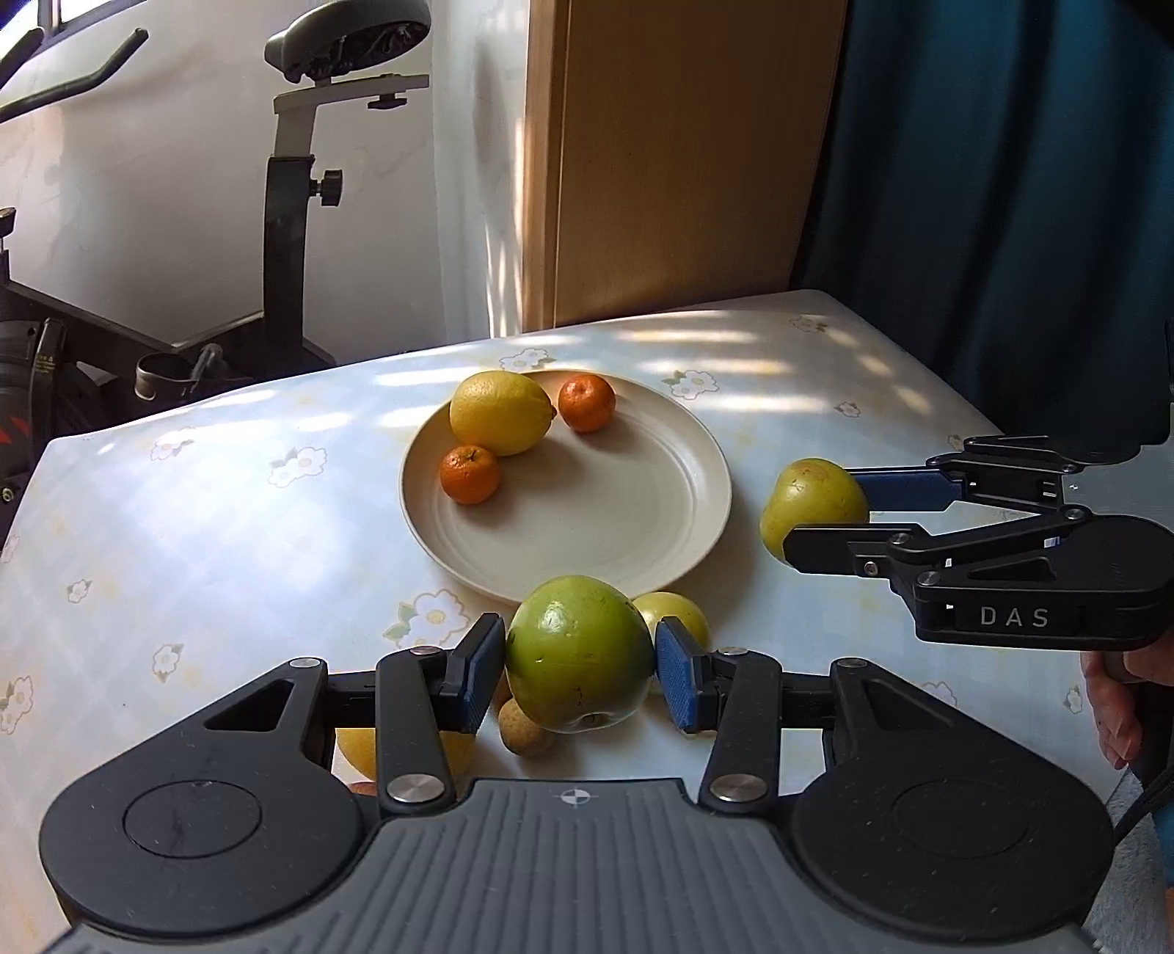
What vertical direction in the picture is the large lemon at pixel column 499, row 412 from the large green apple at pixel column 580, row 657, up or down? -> up
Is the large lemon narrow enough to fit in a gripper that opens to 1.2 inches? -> no
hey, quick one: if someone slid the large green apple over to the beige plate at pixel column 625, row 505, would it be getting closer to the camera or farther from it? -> farther
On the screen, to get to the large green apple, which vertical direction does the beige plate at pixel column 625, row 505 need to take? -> down
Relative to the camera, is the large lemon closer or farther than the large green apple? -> farther
